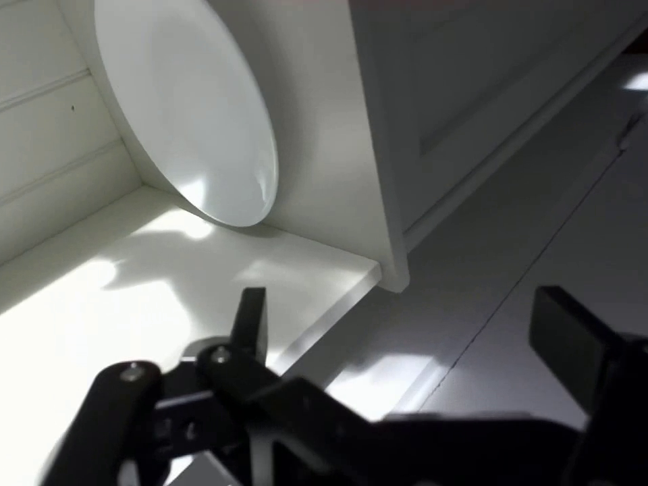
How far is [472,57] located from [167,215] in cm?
26.2

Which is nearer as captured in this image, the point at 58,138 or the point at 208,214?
the point at 208,214

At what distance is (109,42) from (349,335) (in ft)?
1.141

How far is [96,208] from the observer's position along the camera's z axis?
0.450 m

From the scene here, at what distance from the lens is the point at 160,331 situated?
0.288 meters

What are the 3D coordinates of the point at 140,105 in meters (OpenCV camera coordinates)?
(-0.128, -0.096, 0.341)

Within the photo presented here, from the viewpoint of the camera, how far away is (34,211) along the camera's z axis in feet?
1.355

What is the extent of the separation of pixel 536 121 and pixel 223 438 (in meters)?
0.407

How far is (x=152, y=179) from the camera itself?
45.9 cm

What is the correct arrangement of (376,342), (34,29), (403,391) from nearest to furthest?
(34,29)
(403,391)
(376,342)

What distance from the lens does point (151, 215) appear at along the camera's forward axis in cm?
41.8

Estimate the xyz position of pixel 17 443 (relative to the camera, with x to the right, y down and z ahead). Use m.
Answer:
(-0.153, 0.100, 0.241)

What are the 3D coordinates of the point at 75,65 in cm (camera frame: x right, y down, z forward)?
(-20.8, -14.9, 40.9)

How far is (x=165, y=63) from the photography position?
0.984 ft

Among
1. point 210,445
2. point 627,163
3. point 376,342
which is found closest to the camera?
point 210,445

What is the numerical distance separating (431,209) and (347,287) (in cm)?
10.0

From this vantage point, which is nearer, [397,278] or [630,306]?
[397,278]

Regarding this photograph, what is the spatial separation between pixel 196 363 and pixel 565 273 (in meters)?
0.501

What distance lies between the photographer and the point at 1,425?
0.253m

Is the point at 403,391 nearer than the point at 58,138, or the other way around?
the point at 58,138

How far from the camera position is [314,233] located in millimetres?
320

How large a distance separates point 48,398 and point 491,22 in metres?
0.356

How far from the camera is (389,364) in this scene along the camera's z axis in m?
0.482
